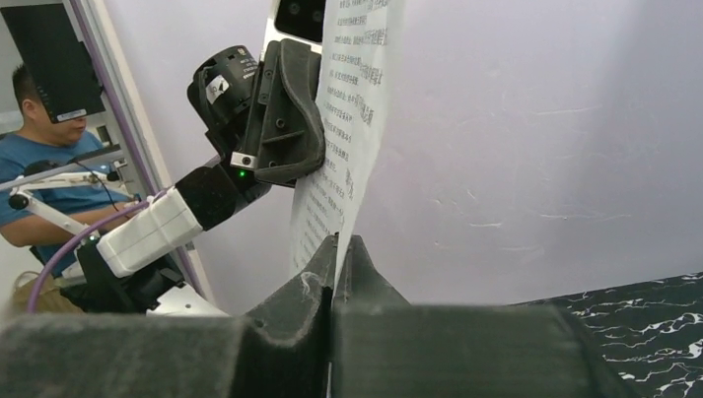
Which lies at a shorter distance from the camera: pixel (394, 226) or pixel (267, 83)?

Pixel (267, 83)

between pixel (602, 8) and pixel (91, 270) which is further from camera

Pixel (602, 8)

What depth would a depth sensor at the camera report for pixel (422, 259)? Roughly is fine.

~81 cm

Work out how far pixel (28, 34) is from the camera's viewpoint. Roughly is fine.

~71 cm

distance camera pixel (562, 370)
Roughly is fine.

~3 cm

